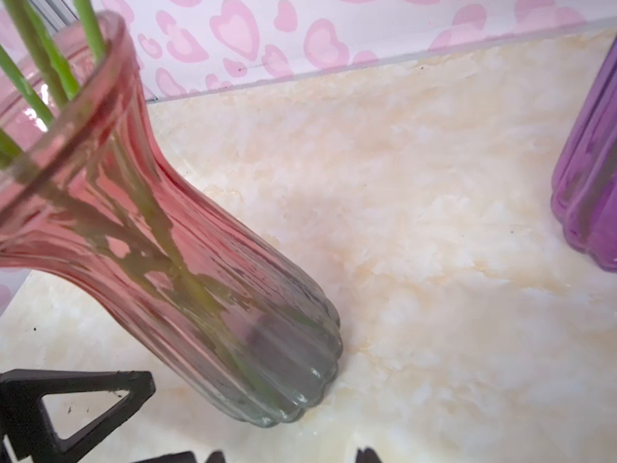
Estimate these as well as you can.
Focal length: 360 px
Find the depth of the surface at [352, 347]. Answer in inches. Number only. 10.0
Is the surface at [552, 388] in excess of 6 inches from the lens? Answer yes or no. yes
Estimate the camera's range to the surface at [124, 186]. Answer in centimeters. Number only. 11.5
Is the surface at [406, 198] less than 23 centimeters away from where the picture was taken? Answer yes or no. no
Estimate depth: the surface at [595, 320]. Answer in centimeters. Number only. 21.1
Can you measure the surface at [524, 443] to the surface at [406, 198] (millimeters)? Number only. 179
